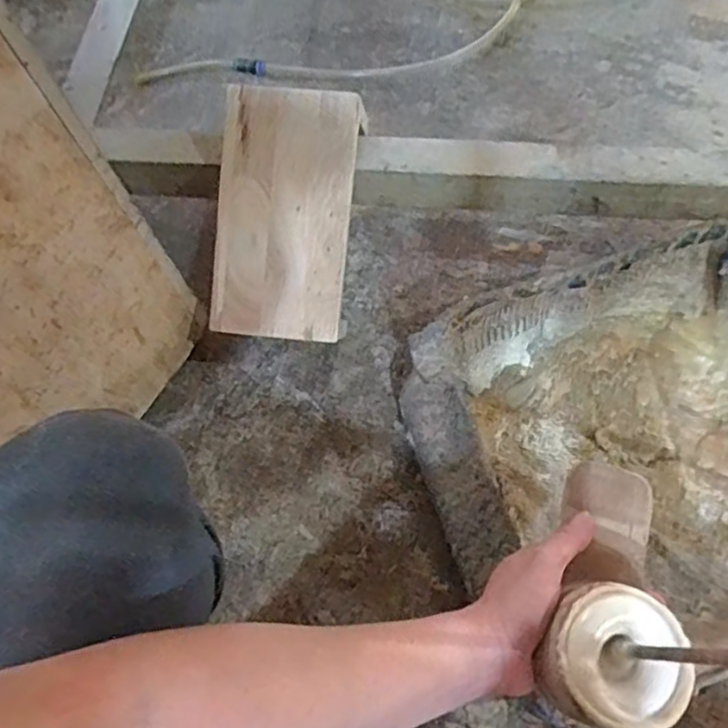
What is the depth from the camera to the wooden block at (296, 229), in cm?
65.2
